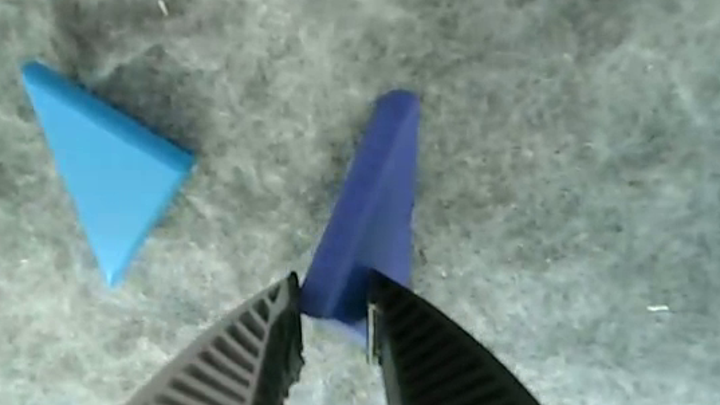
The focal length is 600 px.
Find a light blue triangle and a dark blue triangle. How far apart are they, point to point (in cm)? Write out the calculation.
Light blue triangle: at (122, 172), depth ≈ 12.1 cm
Dark blue triangle: at (384, 152), depth ≈ 12.4 cm
Gap across the image ≈ 5.2 cm
Depth gap = 12.4 - 12.1 = 0.3 cm
Straight-line distance = sqrt(gap across the image^2 + depth gap^2) = sqrt(5.2^2 + 0.3^2) = 5.2 cm
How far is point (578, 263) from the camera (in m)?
0.140
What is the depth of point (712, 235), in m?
0.142
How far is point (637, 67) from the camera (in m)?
0.122
